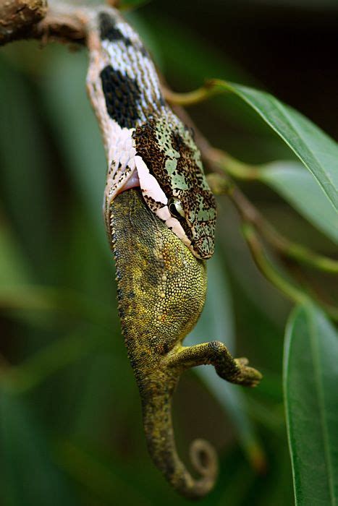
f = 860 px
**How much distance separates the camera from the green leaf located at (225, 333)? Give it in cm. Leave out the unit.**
21.4

